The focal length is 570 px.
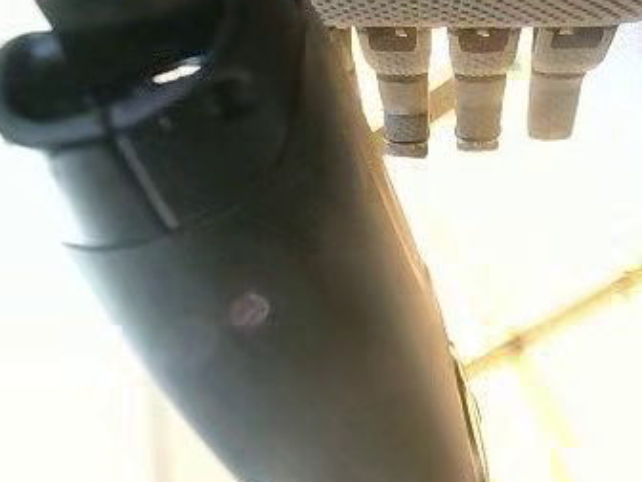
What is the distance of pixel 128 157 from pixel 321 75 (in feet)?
0.062

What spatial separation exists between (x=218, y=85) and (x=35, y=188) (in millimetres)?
19

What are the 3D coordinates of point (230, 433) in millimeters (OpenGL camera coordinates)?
(-11, -23, -72)

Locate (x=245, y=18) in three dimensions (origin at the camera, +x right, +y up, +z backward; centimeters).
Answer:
(-0.6, 1.9, -5.2)

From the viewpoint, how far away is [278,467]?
7.5 centimetres

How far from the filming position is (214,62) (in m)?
0.052

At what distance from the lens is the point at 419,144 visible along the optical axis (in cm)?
16.7

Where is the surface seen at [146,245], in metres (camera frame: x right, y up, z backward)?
(-0.016, 0.000, -0.058)

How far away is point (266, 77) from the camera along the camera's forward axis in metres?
0.053

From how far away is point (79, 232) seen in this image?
0.196ft

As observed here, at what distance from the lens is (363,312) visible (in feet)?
0.212

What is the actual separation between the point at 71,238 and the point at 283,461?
37mm

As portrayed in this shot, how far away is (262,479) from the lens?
0.253 ft

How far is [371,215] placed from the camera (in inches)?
2.48

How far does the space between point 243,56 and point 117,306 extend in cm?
3.0

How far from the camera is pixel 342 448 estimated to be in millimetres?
73

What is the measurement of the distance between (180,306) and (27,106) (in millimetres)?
22
